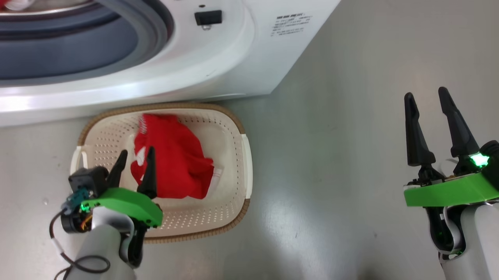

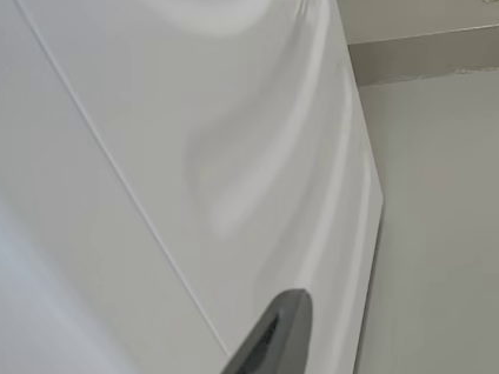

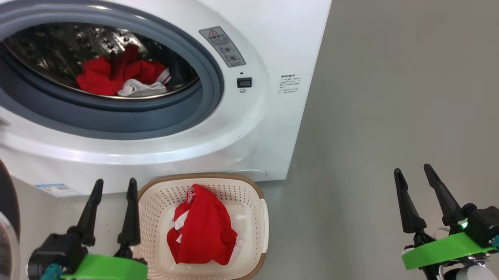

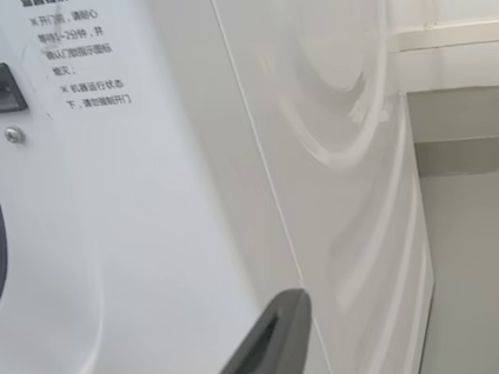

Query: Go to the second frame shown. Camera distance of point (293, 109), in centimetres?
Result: approx. 42.4 centimetres
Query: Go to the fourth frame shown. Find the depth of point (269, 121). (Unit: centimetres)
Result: approx. 31.5 centimetres
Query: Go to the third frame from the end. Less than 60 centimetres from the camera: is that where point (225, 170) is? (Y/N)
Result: Y
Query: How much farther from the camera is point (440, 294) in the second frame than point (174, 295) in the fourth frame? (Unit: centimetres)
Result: 24.9 centimetres
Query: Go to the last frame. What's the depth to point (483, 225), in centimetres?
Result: approx. 85.0 centimetres
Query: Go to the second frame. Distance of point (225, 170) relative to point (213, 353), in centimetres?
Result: approx. 9.4 centimetres
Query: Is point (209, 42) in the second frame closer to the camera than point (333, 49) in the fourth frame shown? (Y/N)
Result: Y
